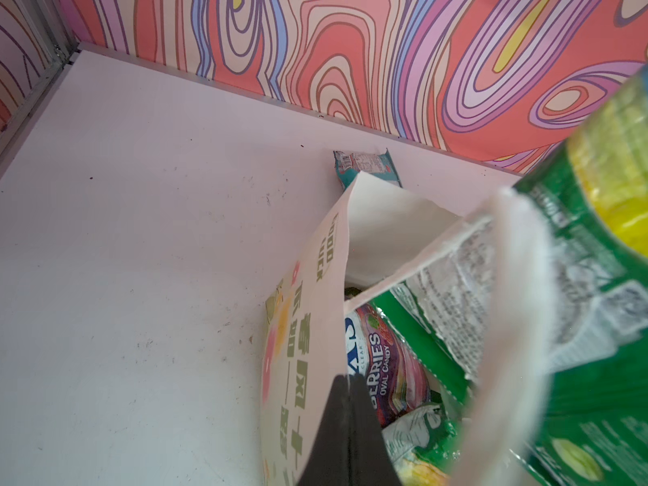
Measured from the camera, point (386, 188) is 16.4 centimetres away.
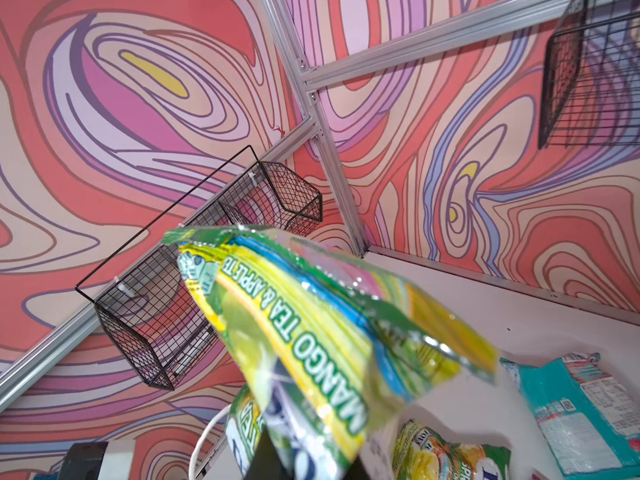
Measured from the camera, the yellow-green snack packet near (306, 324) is 7.3 centimetres away.
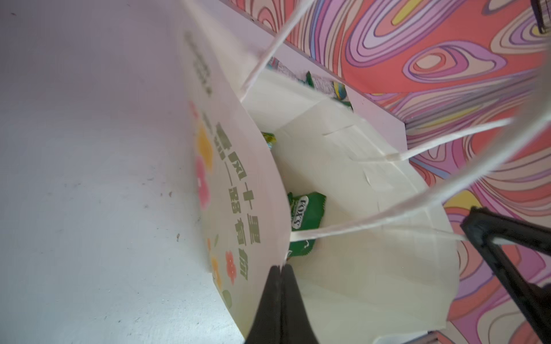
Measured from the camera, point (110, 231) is 25.7 centimetres away.
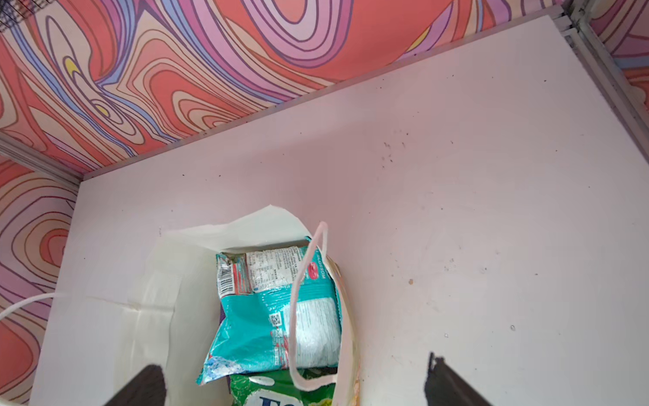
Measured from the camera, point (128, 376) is 23.3 centimetres away.
